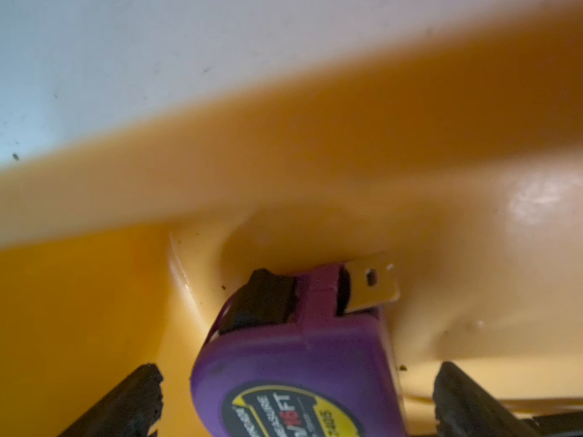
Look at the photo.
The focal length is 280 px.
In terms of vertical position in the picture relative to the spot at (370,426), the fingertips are further up.
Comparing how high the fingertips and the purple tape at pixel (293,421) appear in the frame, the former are higher.
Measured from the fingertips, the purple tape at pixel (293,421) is 1.4 cm away.
